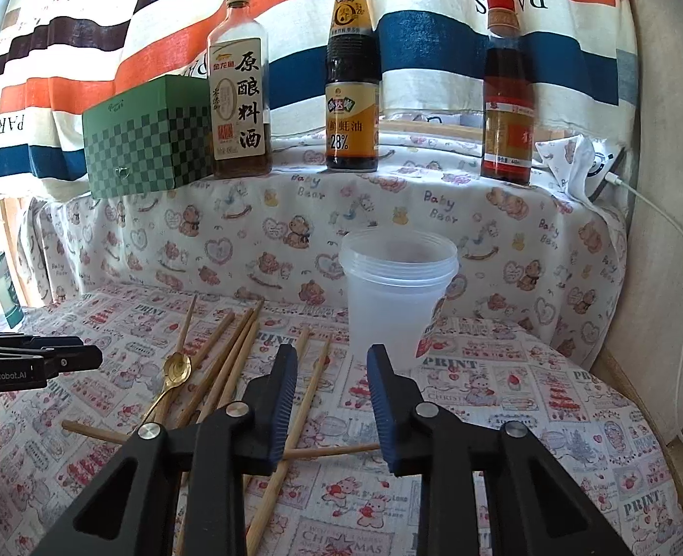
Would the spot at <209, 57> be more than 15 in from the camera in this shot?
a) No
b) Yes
a) No

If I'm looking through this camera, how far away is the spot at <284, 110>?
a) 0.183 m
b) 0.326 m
b) 0.326 m

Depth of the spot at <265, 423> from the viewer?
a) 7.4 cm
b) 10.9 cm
a) 7.4 cm

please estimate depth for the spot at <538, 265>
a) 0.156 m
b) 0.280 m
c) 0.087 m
b) 0.280 m

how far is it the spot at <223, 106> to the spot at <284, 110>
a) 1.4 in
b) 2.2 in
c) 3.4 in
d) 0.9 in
c) 3.4 in

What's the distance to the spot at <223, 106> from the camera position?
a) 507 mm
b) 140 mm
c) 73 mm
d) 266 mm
d) 266 mm

